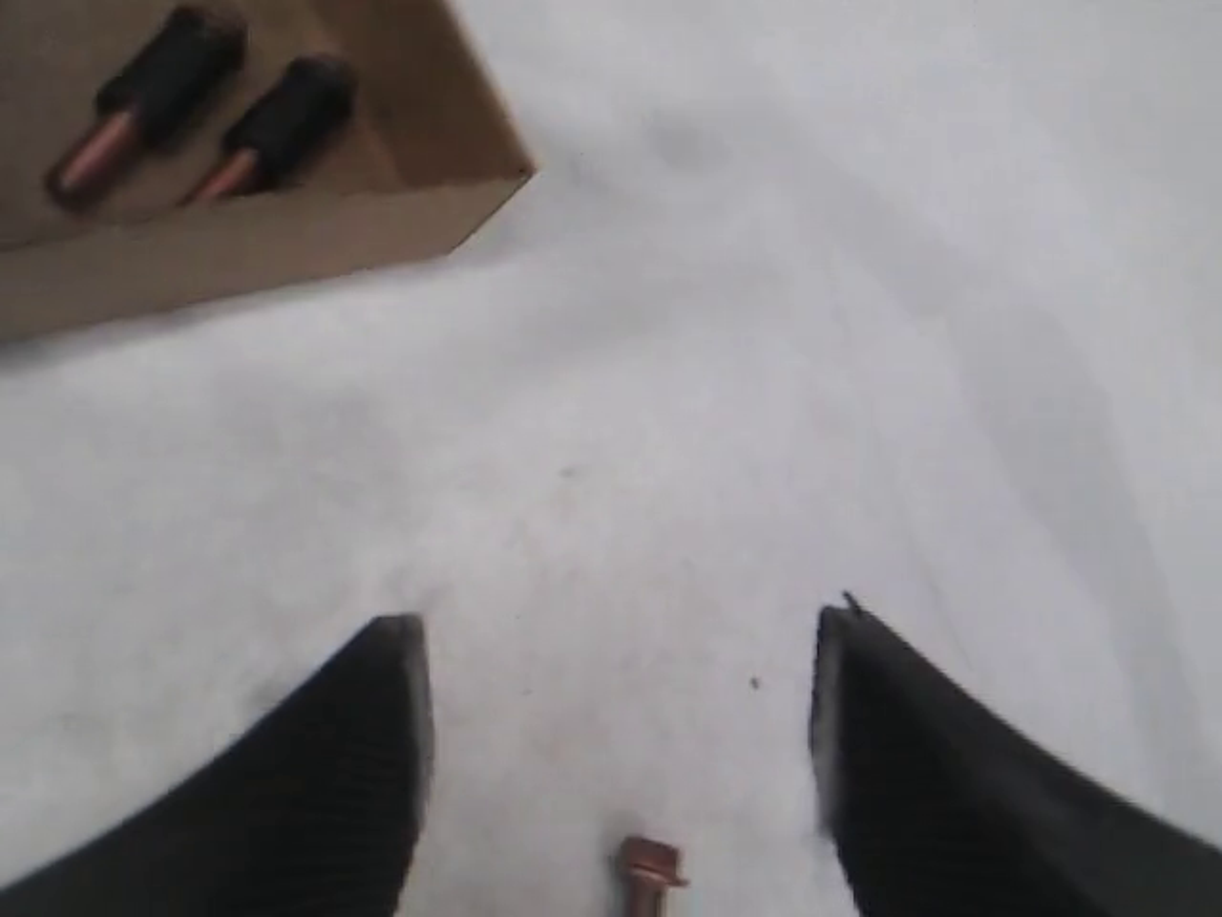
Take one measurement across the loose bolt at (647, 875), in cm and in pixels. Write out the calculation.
True size ≈ 1.7 cm
Endpoints: (617, 875), (680, 875)
Size in the image = 680 - 617 = 63 px
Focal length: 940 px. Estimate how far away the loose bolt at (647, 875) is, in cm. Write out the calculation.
Depth = focal length * true size / size in the image = 940 * 1.7 / 63 = 25.4 cm
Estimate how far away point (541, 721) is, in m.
0.257
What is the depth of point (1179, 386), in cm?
57.1
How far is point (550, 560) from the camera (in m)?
0.278
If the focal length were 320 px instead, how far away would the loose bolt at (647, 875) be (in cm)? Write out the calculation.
Depth = focal length * true size / size in the image = 320 * 1.7 / 63 = 8.6 cm
